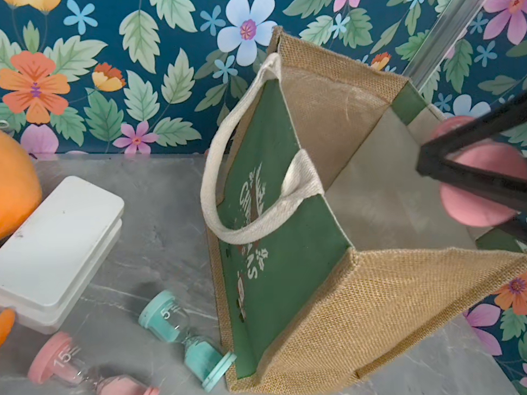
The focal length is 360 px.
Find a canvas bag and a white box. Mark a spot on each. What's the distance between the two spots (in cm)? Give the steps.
Canvas bag: pixel (342, 272), depth ~ 23.3 cm
White box: pixel (37, 275), depth ~ 32.0 cm
Offset in the image plane ~ 24.8 cm
Depth offset = 32.0 - 23.3 = 8.7 cm
Straight-line distance = sqrt(offset in the image plane**2 + depth offset**2) = sqrt(24.8**2 + 8.7**2) = 26.3 cm
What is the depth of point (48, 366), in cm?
30.4
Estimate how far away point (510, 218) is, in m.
0.205
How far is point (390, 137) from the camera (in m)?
0.431
